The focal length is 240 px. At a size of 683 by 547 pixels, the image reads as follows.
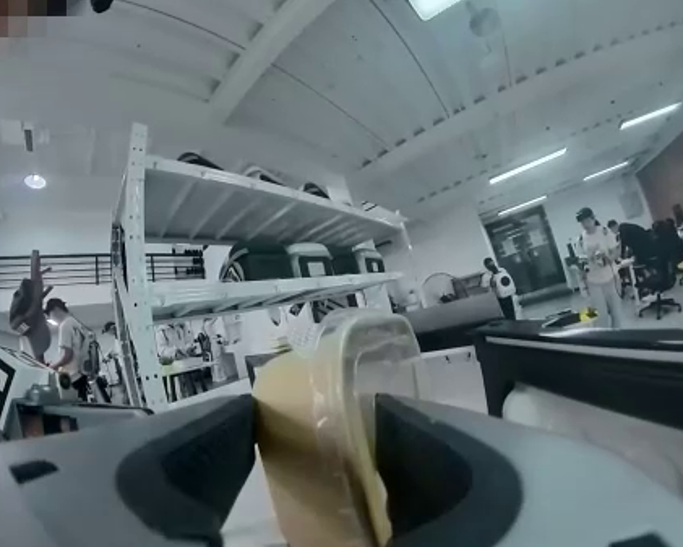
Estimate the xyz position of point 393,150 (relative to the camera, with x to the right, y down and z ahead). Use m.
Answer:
(0.633, -1.458, 2.728)

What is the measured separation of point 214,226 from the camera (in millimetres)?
1159

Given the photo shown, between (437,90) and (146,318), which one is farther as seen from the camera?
(437,90)

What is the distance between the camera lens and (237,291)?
713 mm

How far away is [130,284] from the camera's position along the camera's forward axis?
478 millimetres

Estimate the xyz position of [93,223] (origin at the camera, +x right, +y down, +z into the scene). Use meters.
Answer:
(-5.538, -1.181, 3.864)

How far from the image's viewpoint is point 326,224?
5.249ft

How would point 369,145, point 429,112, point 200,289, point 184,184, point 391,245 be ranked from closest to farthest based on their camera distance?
point 200,289 < point 184,184 < point 429,112 < point 369,145 < point 391,245

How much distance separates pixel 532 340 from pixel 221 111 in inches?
76.20

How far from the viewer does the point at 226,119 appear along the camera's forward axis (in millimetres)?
1439

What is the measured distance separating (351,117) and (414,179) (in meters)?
1.815

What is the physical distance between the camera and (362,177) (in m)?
3.029

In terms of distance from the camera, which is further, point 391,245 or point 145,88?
point 391,245

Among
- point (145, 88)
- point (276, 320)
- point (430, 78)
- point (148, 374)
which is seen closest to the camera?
point (148, 374)

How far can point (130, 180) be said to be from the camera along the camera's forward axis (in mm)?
527

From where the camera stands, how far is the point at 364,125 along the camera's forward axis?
220.2cm

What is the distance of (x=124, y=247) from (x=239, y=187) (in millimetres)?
659

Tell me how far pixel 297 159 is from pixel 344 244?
0.932m

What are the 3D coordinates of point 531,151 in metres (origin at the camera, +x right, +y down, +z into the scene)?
(3.016, -1.896, 3.163)

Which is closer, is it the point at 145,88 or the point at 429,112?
the point at 145,88

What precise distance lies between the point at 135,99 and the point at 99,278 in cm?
527.3

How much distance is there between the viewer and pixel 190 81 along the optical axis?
1.174 meters

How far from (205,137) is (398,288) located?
4.802 meters
